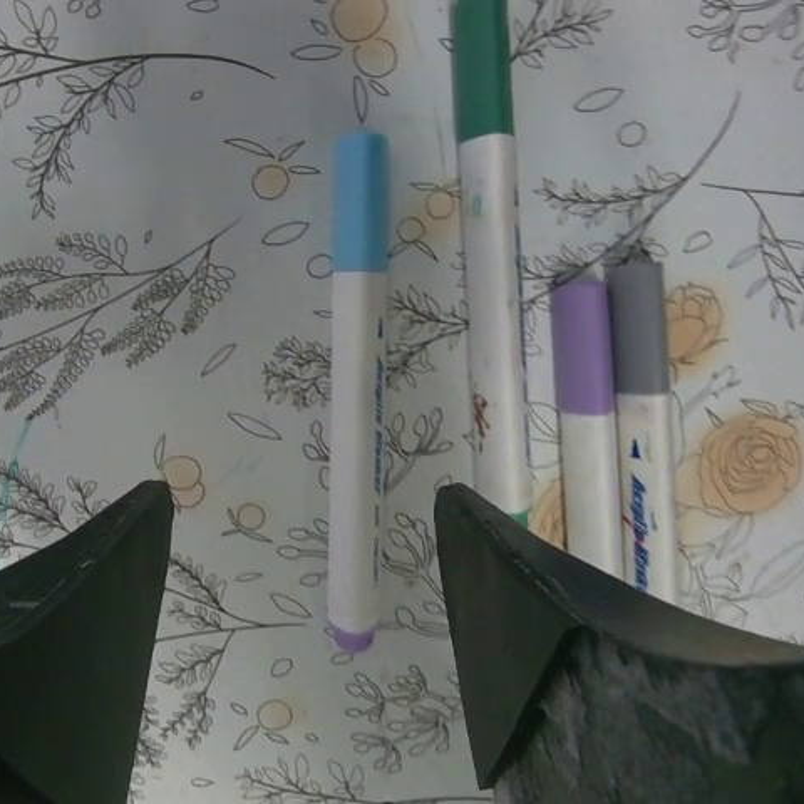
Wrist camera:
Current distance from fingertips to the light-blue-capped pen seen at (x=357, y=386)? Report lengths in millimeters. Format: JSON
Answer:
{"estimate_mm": 33}
